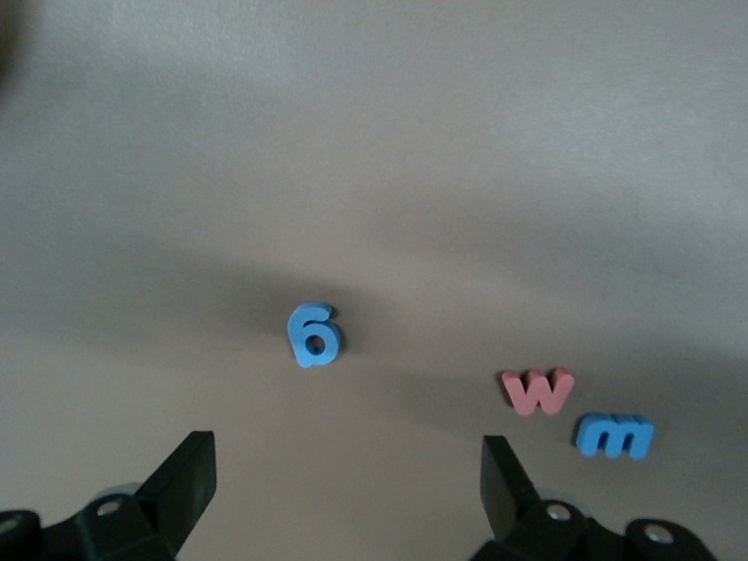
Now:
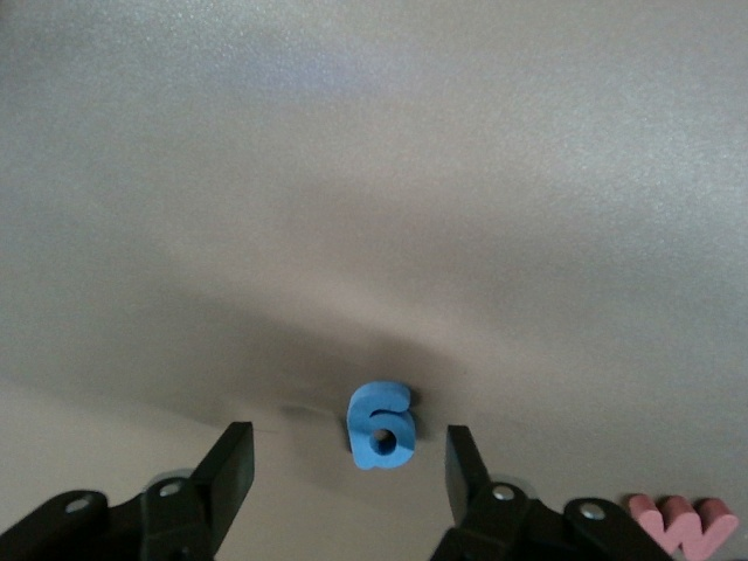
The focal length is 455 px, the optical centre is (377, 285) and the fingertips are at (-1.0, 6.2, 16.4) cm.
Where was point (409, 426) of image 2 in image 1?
[331, 330]
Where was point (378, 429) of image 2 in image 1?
[310, 336]
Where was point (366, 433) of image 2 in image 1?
[302, 339]
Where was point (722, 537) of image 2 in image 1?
[566, 392]
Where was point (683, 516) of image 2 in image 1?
[535, 379]
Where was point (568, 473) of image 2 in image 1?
[453, 359]
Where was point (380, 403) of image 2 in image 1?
[309, 316]
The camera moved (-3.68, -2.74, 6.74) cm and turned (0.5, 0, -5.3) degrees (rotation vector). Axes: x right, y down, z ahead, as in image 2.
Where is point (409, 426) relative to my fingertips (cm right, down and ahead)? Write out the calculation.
In image 1: (331, 330)
Lens distortion: small
Without the rotation = (331, 330) rotated by (-0.5, 0, 5.3) degrees = (327, 330)
Parallax in y = 330 - 426 = -96 px
Pixels from centre = 330 - 285 = 45 px
Depth = (focal length * move down - pixels from centre * move ahead) / parallax = (455 * (-2.74) - 45 * 6.74) / (-96) = (-1246.7 - 303.3) / (-96) = -1550 / (-96) = 16.1 cm
Right of the camera = (x - centre x) * depth / focal length = (409 - 377) * 16.1 / 455 = 1.1 cm
Down from the camera = (y - centre y) * depth / focal length = (426 - 285) * 16.1 / 455 = 5.0 cm
From the fingertips = (right, down, depth) - fingertips = (1.1, 5.0, 16.1) - (-1.0, 6.2, 16.4) = (2.1, -1.2, -0.3) cm
Between the fingers? maybe
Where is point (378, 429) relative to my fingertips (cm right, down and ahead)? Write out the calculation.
In image 1: (310, 336)
Lens distortion: small
Without the rotation = (310, 336) rotated by (-0.5, 0, 5.3) degrees = (305, 334)
Parallax in y = 334 - 429 = -95 px
Pixels from centre = 334 - 285 = 49 px
Depth = (focal length * move down - pixels from centre * move ahead) / parallax = (455 * (-2.74) - 49 * 6.74) / (-95) = (-1246.7 - 330.26) / (-95) = -1576.96 / (-95) = 16.6 cm
Right of the camera = (x - centre x) * depth / focal length = (378 - 377) * 16.6 / 455 = 0.0 cm
Down from the camera = (y - centre y) * depth / focal length = (429 - 285) * 16.6 / 455 = 5.3 cm
From the fingertips = (right, down, depth) - fingertips = (0.0, 5.3, 16.6) - (-1.0, 6.2, 16.4) = (1.0, -0.9, 0.2) cm
Between the fingers? yes
